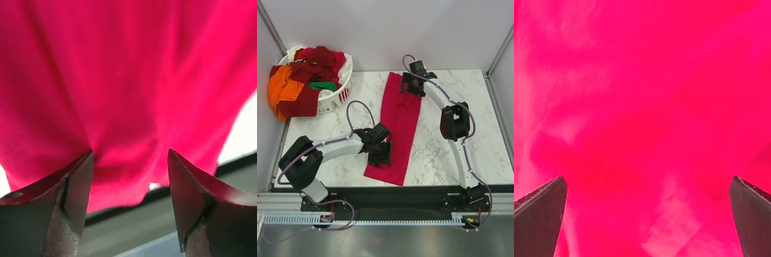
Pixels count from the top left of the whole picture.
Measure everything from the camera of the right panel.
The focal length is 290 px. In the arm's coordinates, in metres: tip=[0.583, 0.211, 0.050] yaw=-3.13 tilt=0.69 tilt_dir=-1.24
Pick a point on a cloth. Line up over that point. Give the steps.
Cloth: at (651, 77)
Spot straight below the gripper: (656, 172)
Offset right in the image ≈ -0.001 m
Offset up in the image ≈ 0.054 m
Image right, in the arm's axes = (cos(yaw), sin(yaw)) = (cos(-3.13), sin(-3.13)) = (-1.000, -0.012)
Image up, in the arm's axes = (-sin(yaw), cos(yaw)) = (0.012, -1.000)
Move = offset right * image right + offset up * image up = -0.001 * (-1.000, -0.012) + 0.054 * (0.012, -1.000) = (0.002, -0.054) m
Target = tip + move = (0.583, 0.211) + (0.002, -0.054) = (0.585, 0.157) m
Distance to move = sqrt(0.002^2 + (-0.054)^2) = 0.054 m
Already lined up (within 0.02 m)? 0.054 >= 0.02, so no
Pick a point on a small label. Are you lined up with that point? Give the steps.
Small label: at (671, 230)
Spot straight below the gripper: (656, 172)
Offset right in the image ≈ 0.009 m
Offset up in the image ≈ -0.037 m
Image right, in the arm's axes = (cos(yaw), sin(yaw)) = (cos(-3.13), sin(-3.13)) = (-1.000, -0.012)
Image up, in the arm's axes = (-sin(yaw), cos(yaw)) = (0.012, -1.000)
Move = offset right * image right + offset up * image up = 0.009 * (-1.000, -0.012) + (-0.037) * (0.012, -1.000) = (-0.009, 0.037) m
Target = tip + move = (0.583, 0.211) + (-0.009, 0.037) = (0.574, 0.248) m
Distance to move = sqrt((-0.009)^2 + 0.037^2) = 0.038 m
Lined up (within 0.02 m)? 0.038 >= 0.02, so no
